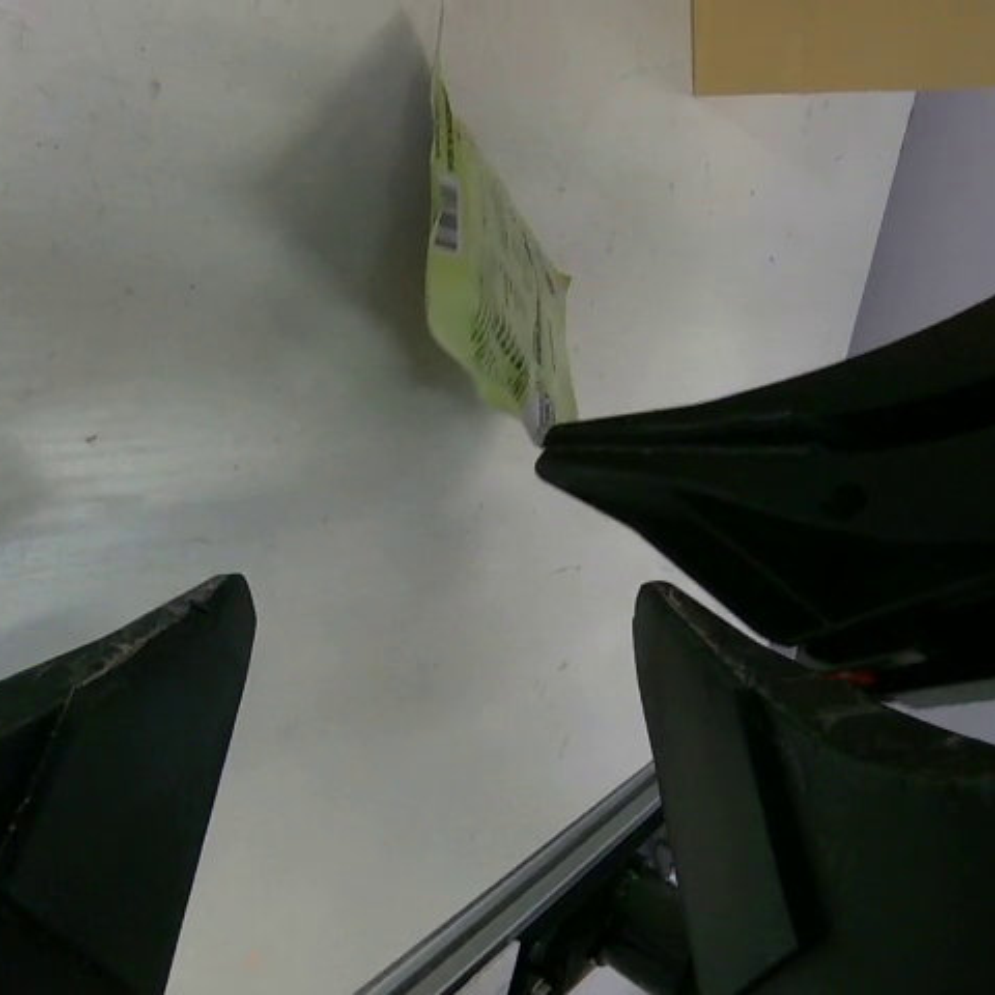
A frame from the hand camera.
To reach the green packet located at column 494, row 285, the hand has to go right.
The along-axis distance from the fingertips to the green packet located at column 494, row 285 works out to 80 millimetres.
